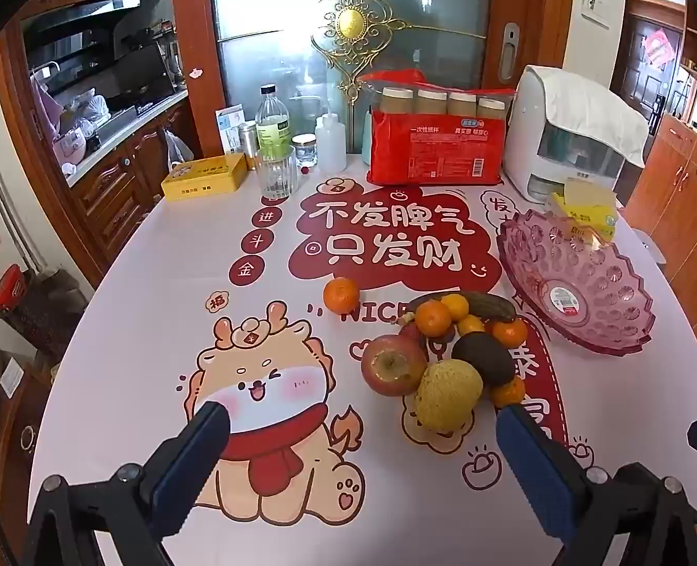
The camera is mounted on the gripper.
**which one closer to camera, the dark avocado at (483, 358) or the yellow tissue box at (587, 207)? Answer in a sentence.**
The dark avocado is in front.

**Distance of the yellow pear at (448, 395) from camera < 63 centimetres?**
Yes.

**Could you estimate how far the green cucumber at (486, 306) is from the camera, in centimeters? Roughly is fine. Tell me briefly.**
Maybe 35 centimetres.

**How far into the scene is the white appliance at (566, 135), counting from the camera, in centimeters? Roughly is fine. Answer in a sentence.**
The white appliance at (566, 135) sits about 46 centimetres away.

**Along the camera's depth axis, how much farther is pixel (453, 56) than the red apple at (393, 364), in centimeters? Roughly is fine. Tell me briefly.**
Just about 27 centimetres.

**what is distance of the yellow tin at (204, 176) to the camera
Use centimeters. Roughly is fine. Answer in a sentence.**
The depth is 60 centimetres.

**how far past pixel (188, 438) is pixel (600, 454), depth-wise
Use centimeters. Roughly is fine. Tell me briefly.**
by 17 centimetres

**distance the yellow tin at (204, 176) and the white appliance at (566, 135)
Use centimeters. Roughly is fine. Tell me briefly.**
73 centimetres

